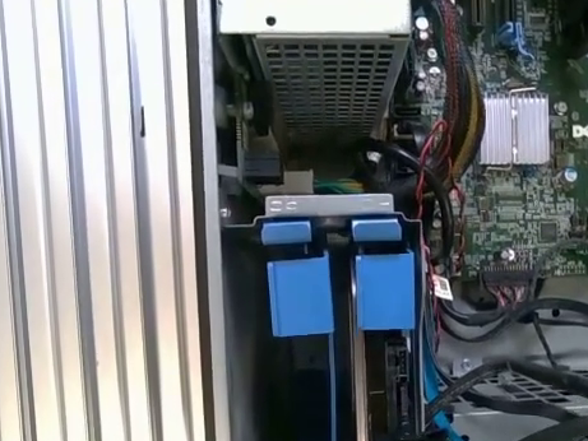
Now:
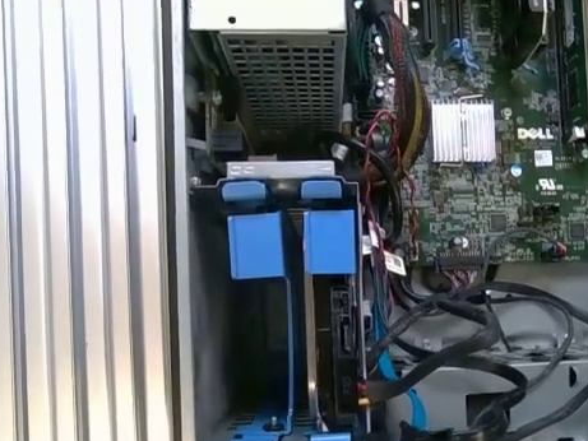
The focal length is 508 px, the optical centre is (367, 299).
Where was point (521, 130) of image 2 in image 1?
[576, 128]
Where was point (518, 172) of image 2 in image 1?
[573, 177]
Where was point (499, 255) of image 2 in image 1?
[548, 268]
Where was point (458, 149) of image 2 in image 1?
[507, 150]
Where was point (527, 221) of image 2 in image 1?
[580, 230]
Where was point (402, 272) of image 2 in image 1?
[448, 295]
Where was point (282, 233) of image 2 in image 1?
[331, 282]
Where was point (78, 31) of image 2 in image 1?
[75, 9]
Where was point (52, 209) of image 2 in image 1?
[54, 216]
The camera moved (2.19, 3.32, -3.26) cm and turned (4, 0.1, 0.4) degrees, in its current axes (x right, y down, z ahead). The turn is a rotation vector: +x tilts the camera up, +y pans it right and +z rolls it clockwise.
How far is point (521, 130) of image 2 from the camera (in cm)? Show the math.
Same point in image 1: (576, 128)
Lens distortion: small
Corrected for the turn = (576, 128) rotated by (-4, -0.1, -0.4) degrees = (570, 165)
Shift in x = 570 - 521 = 49 px
Pixels from centre = 570 - 367 = 203 px
Depth = (focal length * move right - pixels from centre * move ahead) / shift = (508 * 2.19 - 203 * (-3.26)) / 49 = (1112.52 - (-661.78)) / 49 = 1774.3 / 49 = 36.2 cm
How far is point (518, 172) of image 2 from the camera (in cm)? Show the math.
Same point in image 1: (573, 177)
Lens distortion: small
Corrected for the turn = (573, 177) rotated by (-4, -0.1, -0.4) degrees = (568, 213)
Shift in x = 568 - 518 = 50 px
Pixels from centre = 568 - 367 = 201 px
Depth = (focal length * move right - pixels from centre * move ahead) / shift = (508 * 2.19 - 201 * (-3.26)) / 50 = (1112.52 - (-655.26)) / 50 = 1767.78 / 50 = 35.4 cm
